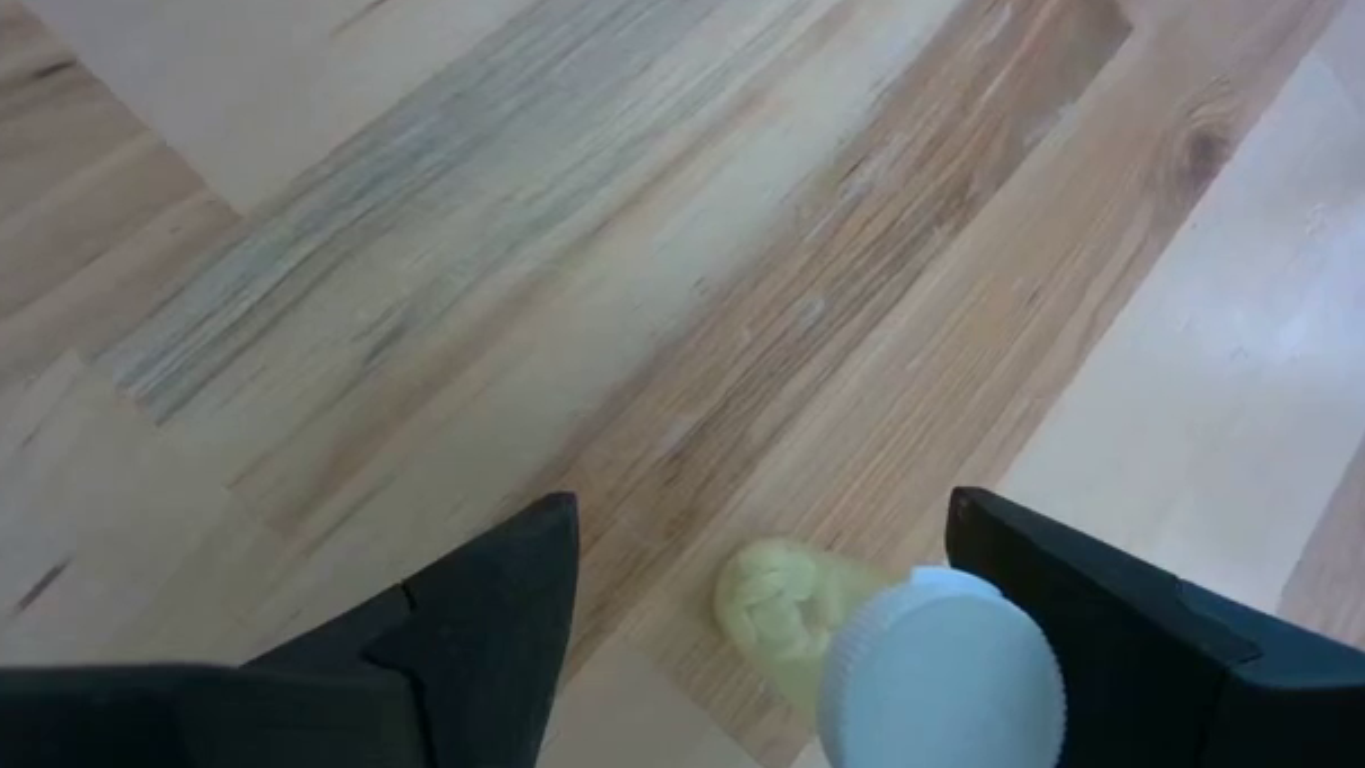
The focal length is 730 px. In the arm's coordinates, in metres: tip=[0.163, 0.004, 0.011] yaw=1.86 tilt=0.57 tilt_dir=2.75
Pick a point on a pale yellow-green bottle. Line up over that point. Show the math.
Pale yellow-green bottle: at (926, 674)
Going straight down, the gripper lands at: (702, 513)
Gap right in the image ≈ -0.009 m, ignoring height (the point only appears right of the landing spot because of the viewpoint)
Gap up in the image ≈ -0.009 m
Image right, in the arm's axes = (cos(yaw), sin(yaw)) = (cos(1.86), sin(1.86)) = (-0.285, 0.958)
Image up, in the arm's axes = (-sin(yaw), cos(yaw)) = (-0.958, -0.285)
Move = gap right × image right + gap up × image up = -0.009 × (-0.285, 0.958) + (-0.009) × (-0.958, -0.285) = (0.011, -0.006) m
Target = tip + move = (0.163, 0.004) + (0.011, -0.006) = (0.174, -0.002) m
Distance to move = √(0.011² + (-0.006)²) = 0.013 m
Lined up already (within 0.02 m)? 0.013 < 0.02, so yes
